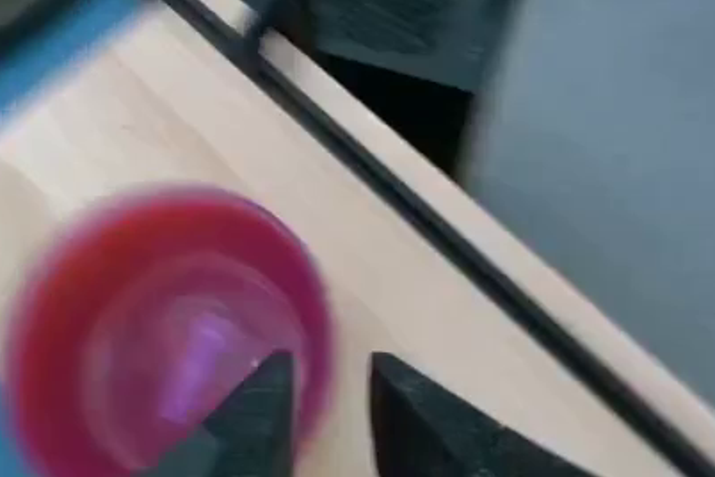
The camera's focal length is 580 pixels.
> Is the red bowl located at <171, 292> within a radius of 84 millimetres around the gripper fingertips? Return JSON.
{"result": false}
